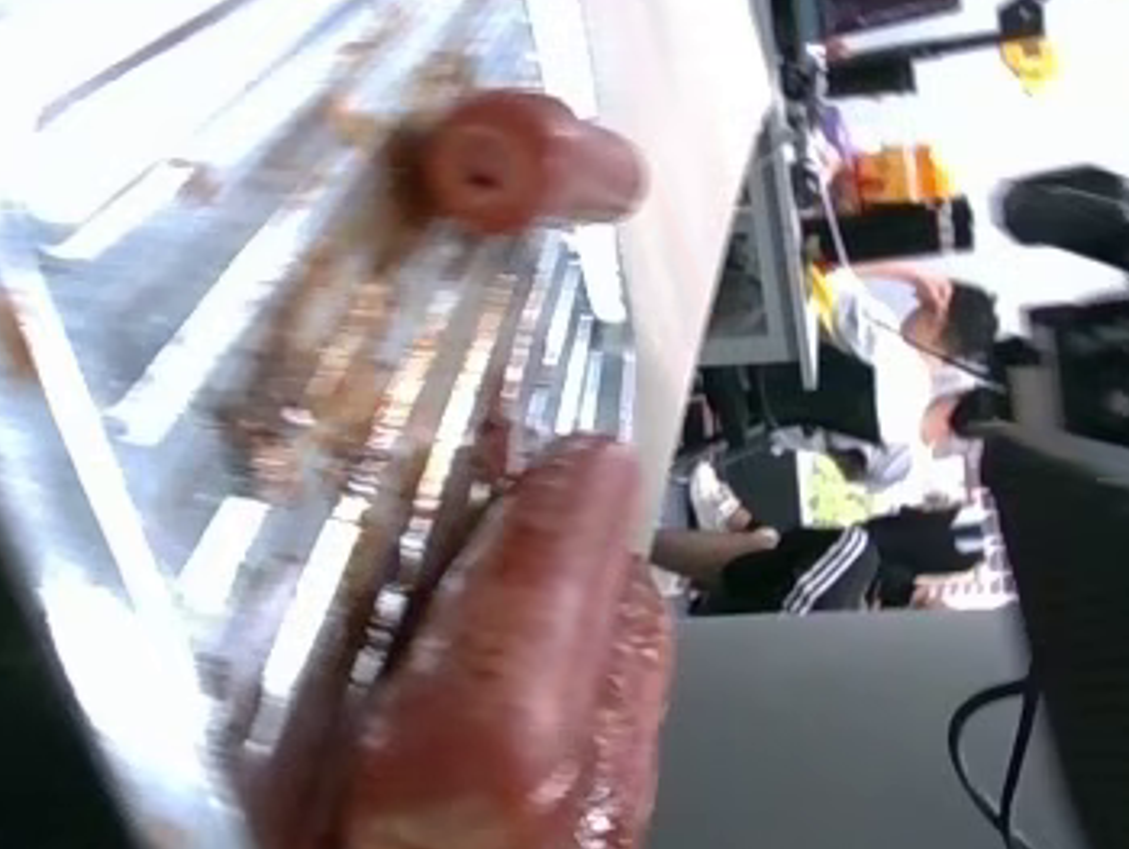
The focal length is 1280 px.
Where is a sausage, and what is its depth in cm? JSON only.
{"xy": [472, 737], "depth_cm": 9.4}
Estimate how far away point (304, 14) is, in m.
0.13
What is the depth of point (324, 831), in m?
0.10
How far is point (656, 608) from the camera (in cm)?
15.9
